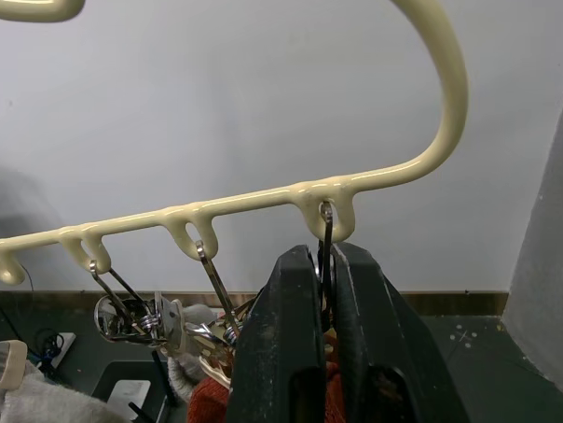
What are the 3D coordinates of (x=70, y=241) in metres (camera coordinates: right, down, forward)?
(-0.081, 0.012, 0.139)

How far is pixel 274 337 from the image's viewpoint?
0.065 metres

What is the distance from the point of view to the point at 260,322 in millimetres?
70

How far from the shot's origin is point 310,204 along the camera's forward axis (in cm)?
11.0

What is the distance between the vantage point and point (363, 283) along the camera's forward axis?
75 millimetres

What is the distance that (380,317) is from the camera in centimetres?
6.7

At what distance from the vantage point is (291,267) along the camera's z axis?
82 mm

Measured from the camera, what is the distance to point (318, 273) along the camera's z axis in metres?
0.095

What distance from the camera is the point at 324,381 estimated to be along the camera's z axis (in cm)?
6.1

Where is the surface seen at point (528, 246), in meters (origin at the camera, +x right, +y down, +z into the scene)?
(0.593, 0.083, 0.848)

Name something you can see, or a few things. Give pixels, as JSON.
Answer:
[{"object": "end clip", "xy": [326, 236]}]
